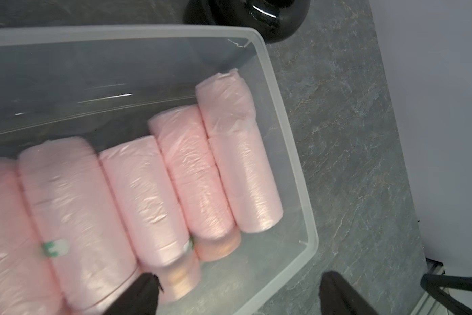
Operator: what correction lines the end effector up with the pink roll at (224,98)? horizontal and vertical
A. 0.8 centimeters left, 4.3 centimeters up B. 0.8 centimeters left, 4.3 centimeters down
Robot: A. 0.8 centimeters left, 4.3 centimeters up
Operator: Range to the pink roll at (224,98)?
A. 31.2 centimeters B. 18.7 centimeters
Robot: B. 18.7 centimeters
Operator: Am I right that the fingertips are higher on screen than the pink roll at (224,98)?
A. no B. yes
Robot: A. no
